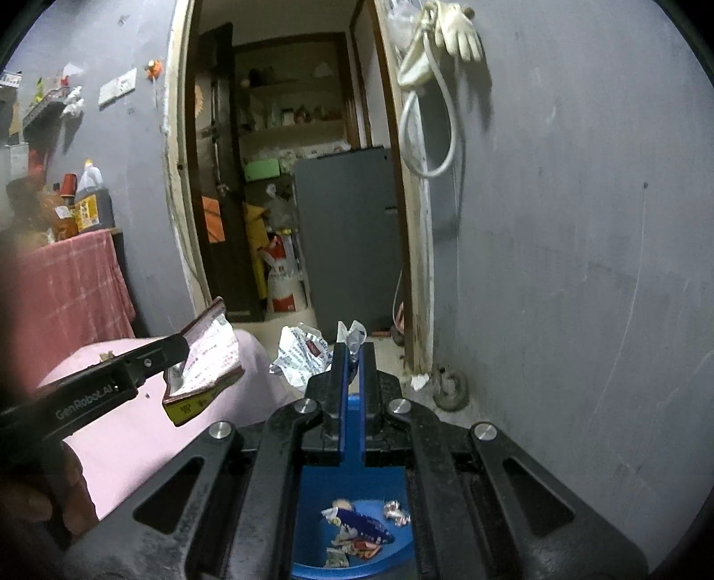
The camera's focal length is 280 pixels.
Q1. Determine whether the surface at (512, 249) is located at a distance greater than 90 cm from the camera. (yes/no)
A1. no

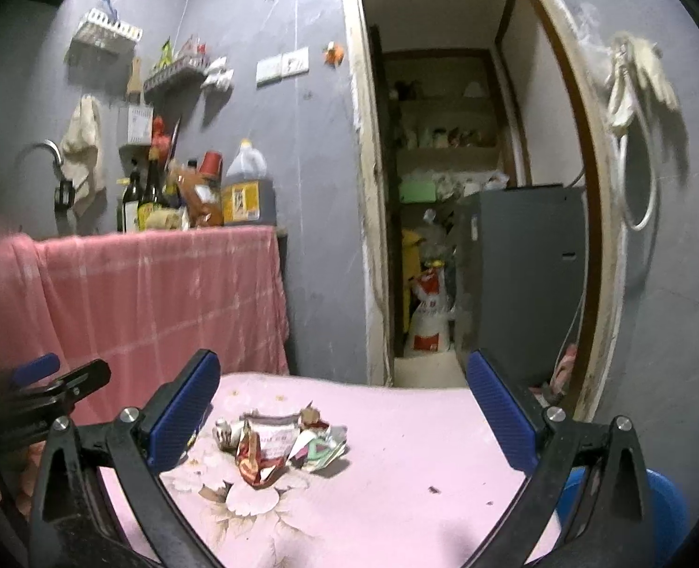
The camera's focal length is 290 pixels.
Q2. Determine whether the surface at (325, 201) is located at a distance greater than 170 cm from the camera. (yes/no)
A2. no

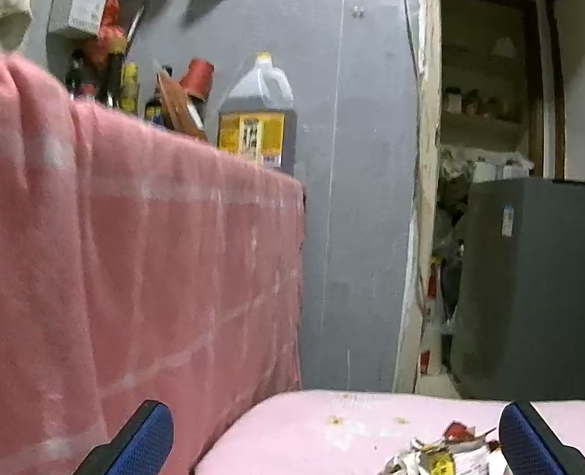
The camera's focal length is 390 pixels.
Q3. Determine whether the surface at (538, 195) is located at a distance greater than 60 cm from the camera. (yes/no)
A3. yes

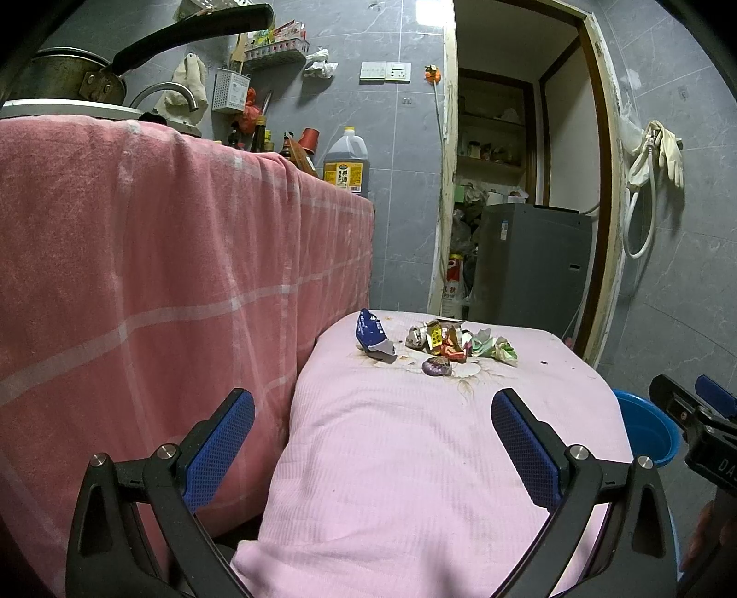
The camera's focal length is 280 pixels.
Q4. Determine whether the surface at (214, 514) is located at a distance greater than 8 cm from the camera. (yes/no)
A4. yes

